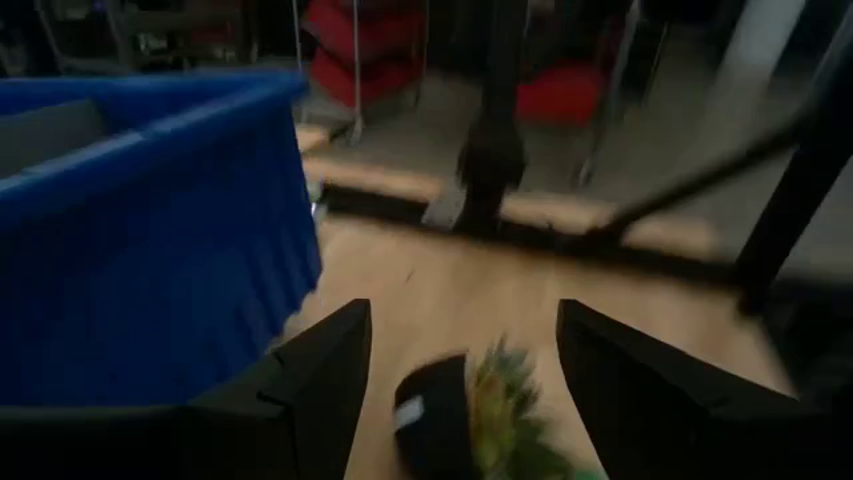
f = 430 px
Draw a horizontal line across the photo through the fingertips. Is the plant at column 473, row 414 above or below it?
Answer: In the photo, the plant at column 473, row 414 is below the fingertips.
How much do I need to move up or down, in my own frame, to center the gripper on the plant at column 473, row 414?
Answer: Move 15.2 cm down.
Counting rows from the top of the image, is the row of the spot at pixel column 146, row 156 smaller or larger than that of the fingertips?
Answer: The row number is smaller for the spot at pixel column 146, row 156.
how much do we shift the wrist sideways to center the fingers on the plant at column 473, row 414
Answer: I'd say 1.9 cm right.
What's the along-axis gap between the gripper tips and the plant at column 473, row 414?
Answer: About 13.8 cm, forward only.
